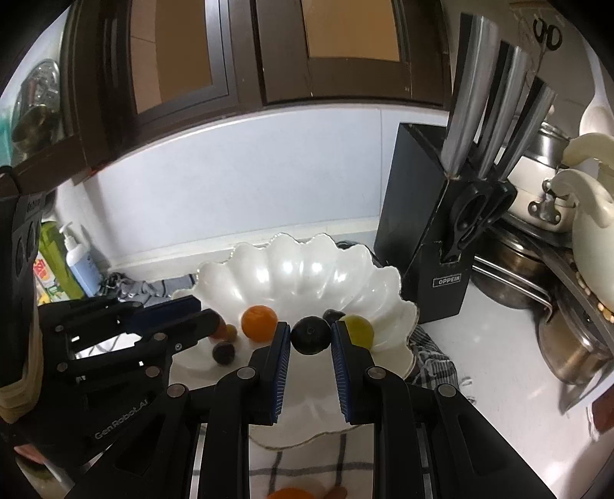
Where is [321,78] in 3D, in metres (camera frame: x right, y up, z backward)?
(0.018, 0.307, -0.302)

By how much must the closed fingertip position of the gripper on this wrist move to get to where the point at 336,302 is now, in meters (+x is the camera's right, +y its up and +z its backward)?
(0.034, -0.014, -0.182)

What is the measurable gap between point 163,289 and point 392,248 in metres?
0.391

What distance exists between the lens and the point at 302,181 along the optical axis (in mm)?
352

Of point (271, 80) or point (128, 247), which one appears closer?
point (271, 80)

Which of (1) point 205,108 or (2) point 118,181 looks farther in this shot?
(1) point 205,108

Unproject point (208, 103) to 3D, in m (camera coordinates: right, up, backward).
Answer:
(-0.206, 0.325, -0.364)

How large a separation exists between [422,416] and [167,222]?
440mm

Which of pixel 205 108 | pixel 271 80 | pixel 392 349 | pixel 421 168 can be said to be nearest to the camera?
pixel 421 168

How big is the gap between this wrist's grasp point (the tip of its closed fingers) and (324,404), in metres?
0.125

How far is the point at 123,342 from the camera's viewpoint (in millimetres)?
283

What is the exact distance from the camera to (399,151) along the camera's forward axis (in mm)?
227

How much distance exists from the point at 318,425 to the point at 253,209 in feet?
1.055

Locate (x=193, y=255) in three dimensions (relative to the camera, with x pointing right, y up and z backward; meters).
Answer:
(-0.211, 0.015, -0.391)

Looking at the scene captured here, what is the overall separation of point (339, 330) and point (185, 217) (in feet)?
1.181

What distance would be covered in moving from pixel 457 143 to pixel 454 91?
0.136 ft

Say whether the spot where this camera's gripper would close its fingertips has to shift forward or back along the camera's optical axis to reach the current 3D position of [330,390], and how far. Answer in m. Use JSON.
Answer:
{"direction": "forward", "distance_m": 0.089}

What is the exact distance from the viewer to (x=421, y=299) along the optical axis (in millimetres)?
257

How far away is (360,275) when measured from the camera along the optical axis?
0.992ft

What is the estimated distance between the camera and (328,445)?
0.583 feet

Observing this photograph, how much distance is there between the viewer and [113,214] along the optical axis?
330 millimetres

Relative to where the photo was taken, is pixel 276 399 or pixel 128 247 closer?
pixel 276 399

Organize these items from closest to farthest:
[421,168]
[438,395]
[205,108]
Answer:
[438,395] < [421,168] < [205,108]

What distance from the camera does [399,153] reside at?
227 millimetres

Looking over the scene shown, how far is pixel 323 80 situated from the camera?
30.5cm

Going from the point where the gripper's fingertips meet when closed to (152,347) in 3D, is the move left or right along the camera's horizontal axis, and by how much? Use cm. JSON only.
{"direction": "left", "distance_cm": 8.1}

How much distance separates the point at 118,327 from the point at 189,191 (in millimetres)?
284
